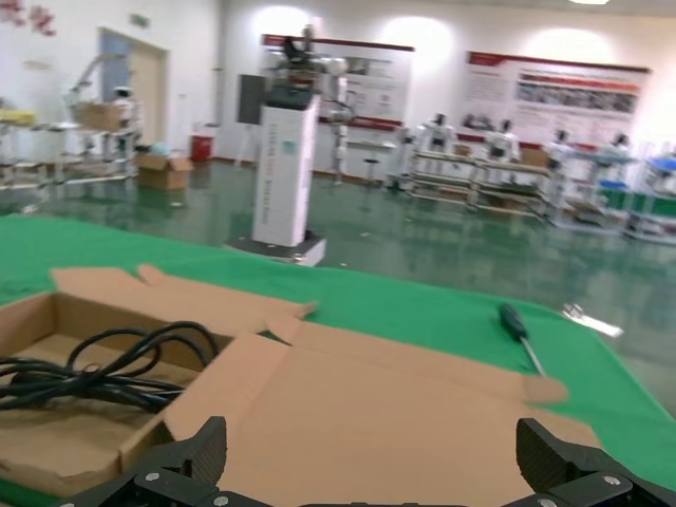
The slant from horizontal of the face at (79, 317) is 82 deg.
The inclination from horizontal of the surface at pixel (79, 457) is 1 deg.
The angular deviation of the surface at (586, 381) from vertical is 90 deg.
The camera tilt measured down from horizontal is 16 deg.
